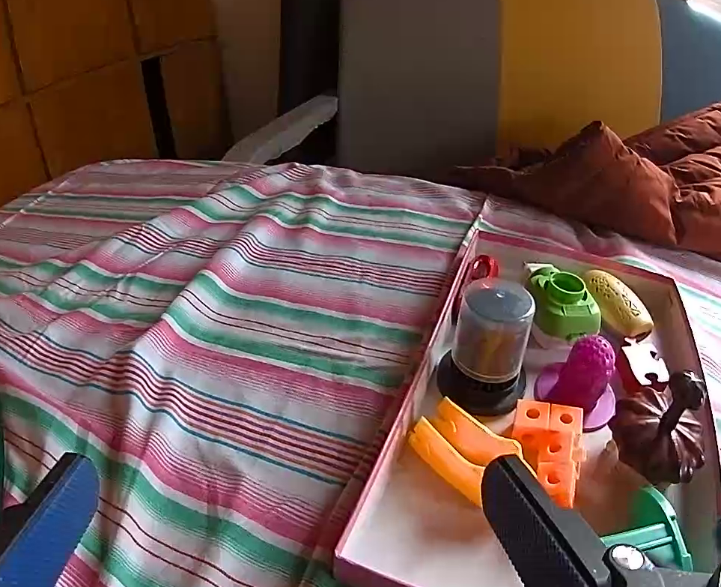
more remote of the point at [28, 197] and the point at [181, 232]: the point at [28, 197]
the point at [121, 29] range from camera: 0.90 meters
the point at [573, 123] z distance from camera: 0.88 meters
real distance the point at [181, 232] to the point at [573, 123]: 0.84 meters
